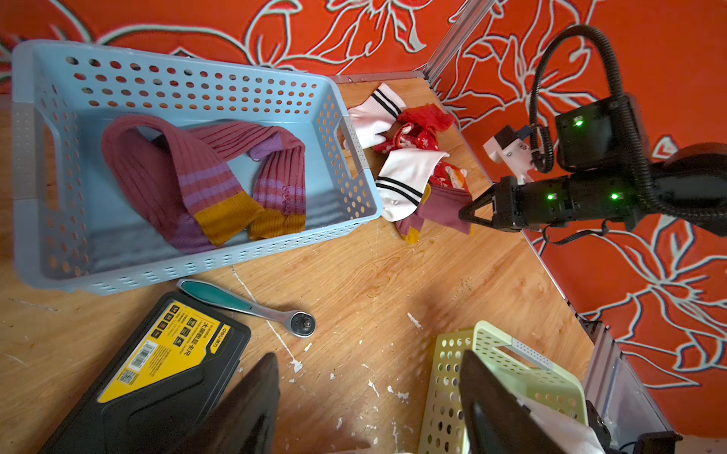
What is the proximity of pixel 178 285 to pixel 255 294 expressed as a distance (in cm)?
7.4

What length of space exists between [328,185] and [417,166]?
141 millimetres

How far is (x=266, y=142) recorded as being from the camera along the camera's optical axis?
33.4 cm

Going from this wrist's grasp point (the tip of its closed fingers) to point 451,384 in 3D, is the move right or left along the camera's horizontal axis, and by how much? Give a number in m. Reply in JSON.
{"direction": "right", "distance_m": 0.101}

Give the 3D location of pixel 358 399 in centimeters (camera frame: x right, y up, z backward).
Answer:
(-1.2, -20.0, -30.2)

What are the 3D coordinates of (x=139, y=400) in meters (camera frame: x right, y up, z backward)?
(-0.184, -0.137, -0.205)

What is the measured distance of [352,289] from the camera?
0.350m

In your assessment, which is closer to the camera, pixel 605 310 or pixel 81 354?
pixel 81 354

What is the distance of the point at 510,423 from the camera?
0.063 m

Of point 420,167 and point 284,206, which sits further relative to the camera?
point 420,167

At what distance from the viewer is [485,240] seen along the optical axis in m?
0.523

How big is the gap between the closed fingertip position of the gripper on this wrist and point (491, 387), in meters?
0.042

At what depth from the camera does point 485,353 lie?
376 mm

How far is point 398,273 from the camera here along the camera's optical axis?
39.5 cm

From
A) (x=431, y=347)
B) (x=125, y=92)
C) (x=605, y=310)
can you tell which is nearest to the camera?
(x=125, y=92)

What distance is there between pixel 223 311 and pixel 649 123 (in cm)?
72.7

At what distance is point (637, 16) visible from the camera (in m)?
0.425

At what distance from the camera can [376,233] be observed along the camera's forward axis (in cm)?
40.5

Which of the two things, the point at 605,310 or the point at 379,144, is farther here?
the point at 605,310

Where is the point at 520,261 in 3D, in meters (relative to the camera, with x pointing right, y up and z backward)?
(0.328, -0.085, -0.548)

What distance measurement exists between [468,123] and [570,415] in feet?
1.980

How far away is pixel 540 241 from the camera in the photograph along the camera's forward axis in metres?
0.653

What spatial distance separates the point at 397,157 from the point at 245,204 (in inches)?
9.14

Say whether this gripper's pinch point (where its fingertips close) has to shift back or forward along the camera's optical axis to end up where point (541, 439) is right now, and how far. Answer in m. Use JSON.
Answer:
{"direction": "back", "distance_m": 0.037}

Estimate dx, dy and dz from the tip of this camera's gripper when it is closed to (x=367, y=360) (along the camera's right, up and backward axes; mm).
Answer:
(0, -117, -228)

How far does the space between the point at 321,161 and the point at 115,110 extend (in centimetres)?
24.4

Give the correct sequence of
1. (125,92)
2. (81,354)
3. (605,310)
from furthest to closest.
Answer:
1. (605,310)
2. (125,92)
3. (81,354)
